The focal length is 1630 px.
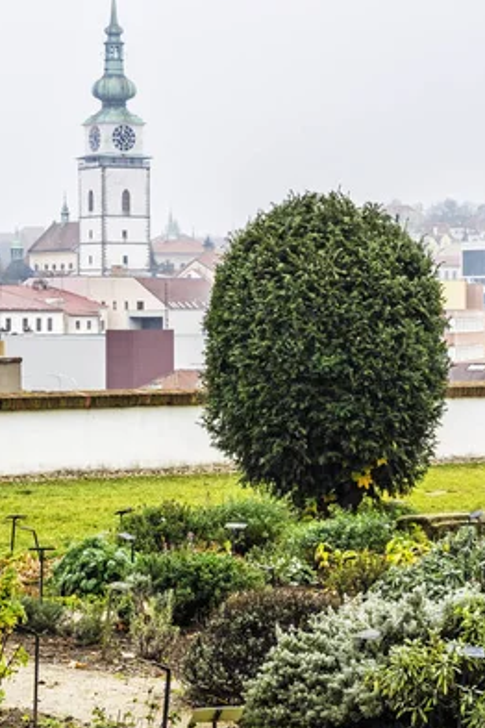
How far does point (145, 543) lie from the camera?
12.5 metres

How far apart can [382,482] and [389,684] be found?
7.41 meters

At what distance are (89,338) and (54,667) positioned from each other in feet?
124

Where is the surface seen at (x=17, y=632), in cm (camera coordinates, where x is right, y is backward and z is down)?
(-144, -1043, 172)

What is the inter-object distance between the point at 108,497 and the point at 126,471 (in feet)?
9.29

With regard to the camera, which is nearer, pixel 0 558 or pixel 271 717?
pixel 271 717

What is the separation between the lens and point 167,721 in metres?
7.93

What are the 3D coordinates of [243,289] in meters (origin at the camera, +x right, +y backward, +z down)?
(0.01, -15.31, -0.69)

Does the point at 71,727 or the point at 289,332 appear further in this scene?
the point at 289,332

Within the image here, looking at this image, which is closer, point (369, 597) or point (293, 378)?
point (369, 597)

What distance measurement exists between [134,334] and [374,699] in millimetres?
44793

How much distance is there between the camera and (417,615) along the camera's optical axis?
8.49 metres

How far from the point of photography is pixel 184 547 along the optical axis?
12.4 m

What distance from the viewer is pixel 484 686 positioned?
7933 millimetres

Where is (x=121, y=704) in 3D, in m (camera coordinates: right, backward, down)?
(-0.64, -8.53, 1.78)

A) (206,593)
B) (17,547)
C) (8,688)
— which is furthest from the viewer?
(17,547)

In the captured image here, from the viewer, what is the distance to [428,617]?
8.41 meters

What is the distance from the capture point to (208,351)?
1583cm

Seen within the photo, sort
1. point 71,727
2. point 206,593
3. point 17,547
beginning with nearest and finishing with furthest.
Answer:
point 71,727 → point 206,593 → point 17,547

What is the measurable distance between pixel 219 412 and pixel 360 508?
163cm

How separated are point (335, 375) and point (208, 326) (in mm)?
1726

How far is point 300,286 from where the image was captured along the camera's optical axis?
14.9 meters

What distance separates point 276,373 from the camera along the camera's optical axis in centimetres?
1476
